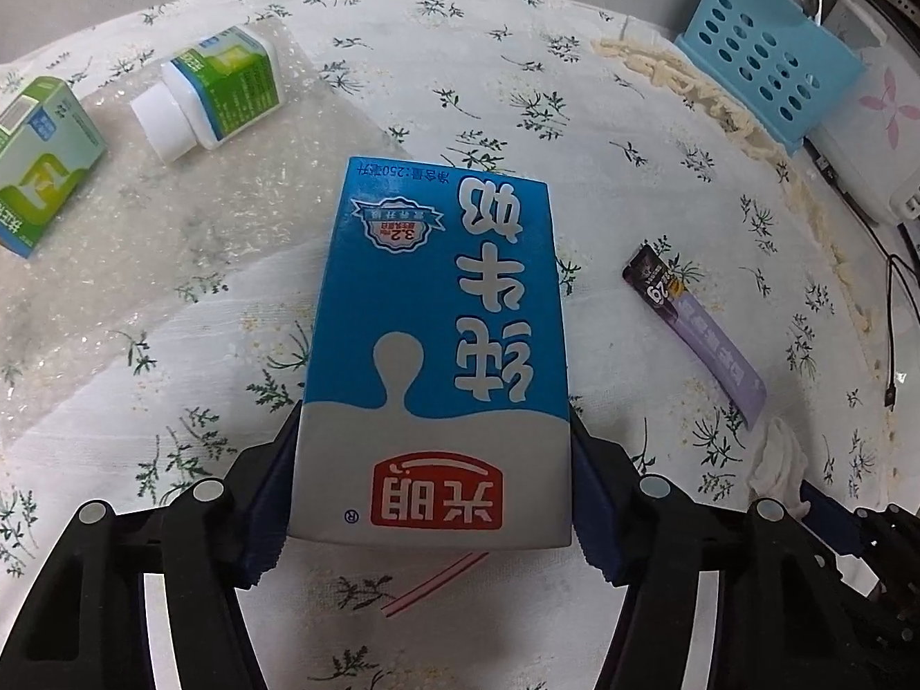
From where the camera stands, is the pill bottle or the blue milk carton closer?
The blue milk carton.
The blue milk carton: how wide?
2.4 inches.
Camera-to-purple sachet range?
6.7 inches.
